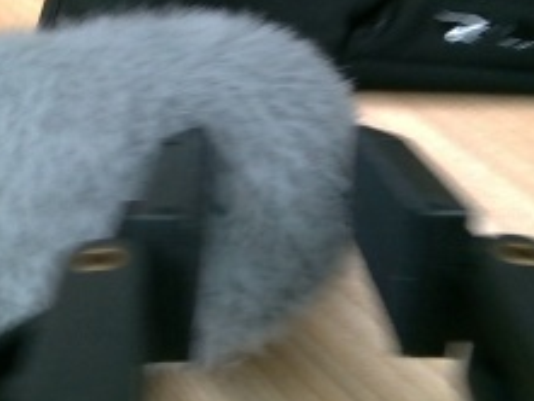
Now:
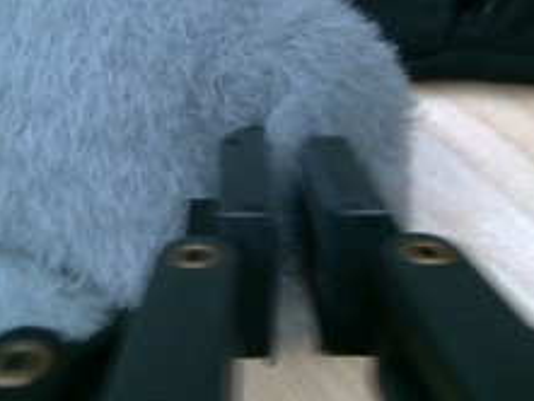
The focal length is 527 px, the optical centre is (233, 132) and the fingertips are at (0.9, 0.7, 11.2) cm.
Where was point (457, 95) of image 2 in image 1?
[358, 104]
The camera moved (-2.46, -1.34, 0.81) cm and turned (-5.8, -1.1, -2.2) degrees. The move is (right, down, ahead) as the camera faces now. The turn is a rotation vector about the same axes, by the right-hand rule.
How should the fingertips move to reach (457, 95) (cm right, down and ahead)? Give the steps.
Same point in image 1: (358, 104)
Lens distortion: small
Corrected for the turn = (358, 104) rotated by (5.8, 1.1, 2.2) degrees = (372, 55)
Parallax in x = 372 - 457 = -85 px
Pixels from centre = 372 - 233 = 139 px
Depth = (focal length * move right - pixels from centre * move ahead) / parallax = (527 * (-2.46) - 139 * 0.81) / (-85) = (-1296.42 - 112.59) / (-85) = -1409.01 / (-85) = 16.6 cm
Right of the camera = (x - centre x) * depth / focal length = (457 - 233) * 16.6 / 527 = 7.1 cm
Down from the camera = (y - centre y) * depth / focal length = (95 - 132) * 16.6 / 527 = -1.2 cm
From the fingertips = (right, down, depth) - fingertips = (7.1, -1.2, 16.6) - (0.9, 0.7, 11.2) = (6.2, -1.9, 5.4) cm
Between the fingers? no
